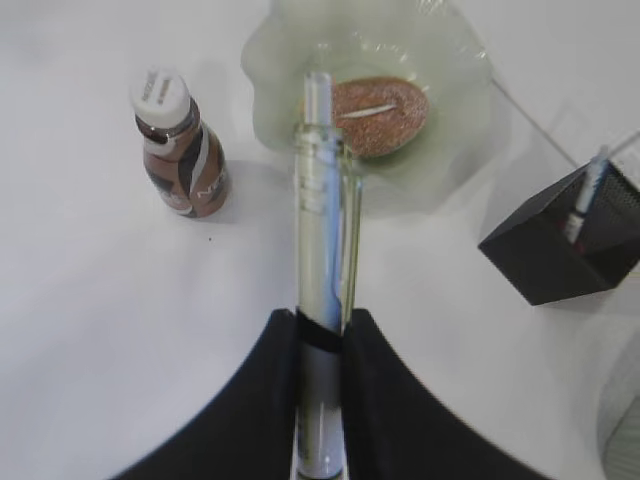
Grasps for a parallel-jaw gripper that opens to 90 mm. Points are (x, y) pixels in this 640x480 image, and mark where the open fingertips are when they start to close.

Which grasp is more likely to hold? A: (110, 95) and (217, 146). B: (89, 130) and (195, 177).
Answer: A

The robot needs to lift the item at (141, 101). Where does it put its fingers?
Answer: [[141, 174], [191, 61]]

